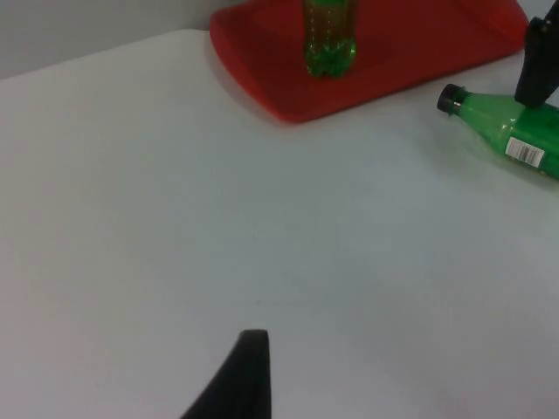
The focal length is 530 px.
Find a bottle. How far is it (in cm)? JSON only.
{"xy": [330, 45], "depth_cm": 61.7}
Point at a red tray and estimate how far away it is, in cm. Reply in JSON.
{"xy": [414, 43], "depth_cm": 68.7}
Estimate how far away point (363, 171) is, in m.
0.552
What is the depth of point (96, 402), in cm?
41.0
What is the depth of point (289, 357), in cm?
42.5
